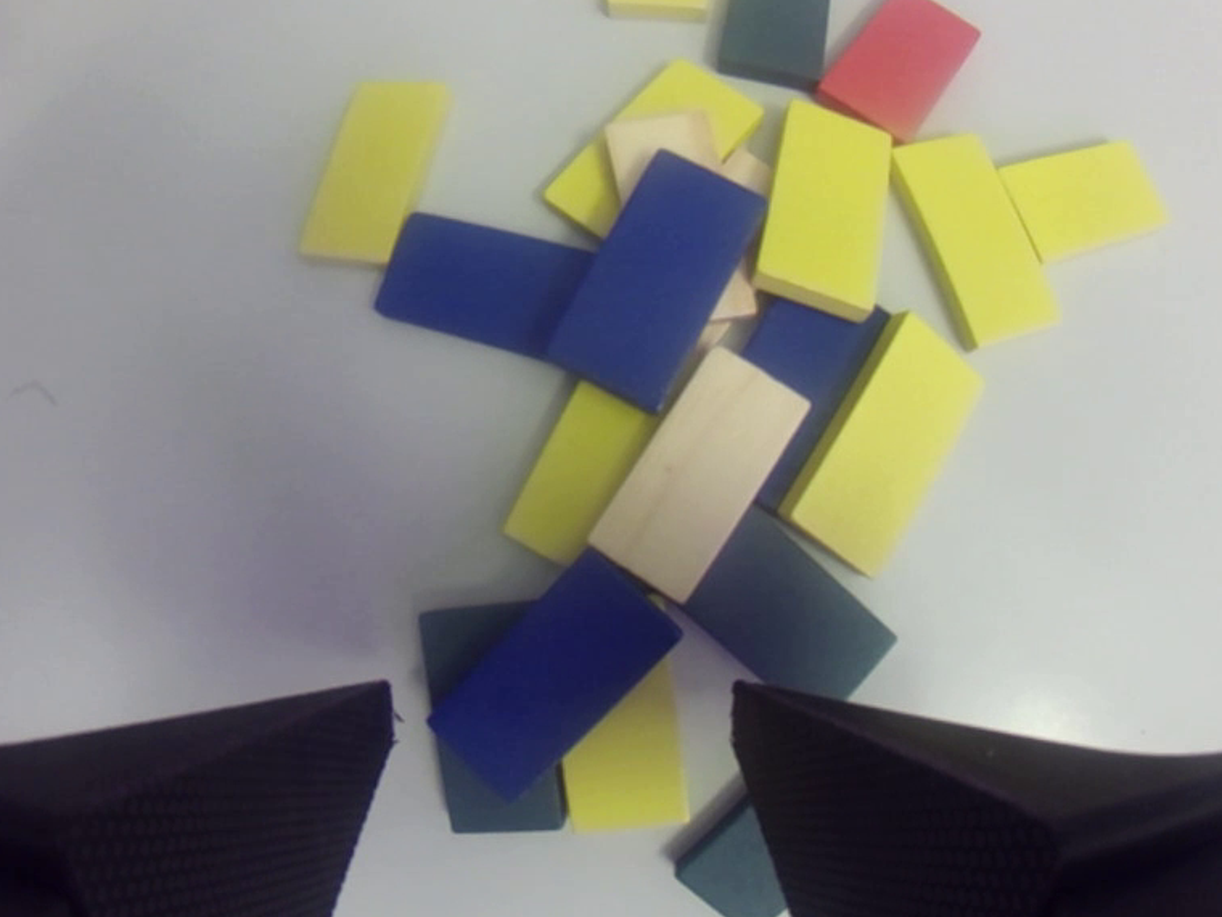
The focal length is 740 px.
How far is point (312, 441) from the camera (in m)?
0.138
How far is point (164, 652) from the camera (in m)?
0.142
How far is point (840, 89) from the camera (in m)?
0.120
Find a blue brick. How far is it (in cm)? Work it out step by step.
Position in the image: (552, 673)
Edges: (508, 630), (599, 721)
Apparent size = √((599 - 508)² + (721 - 630)²) = 129 px
Physical size ≈ 2.1 cm
Depth = focal length × physical size / apparent size = 740 × 2.1 / 129 = 12.0 cm
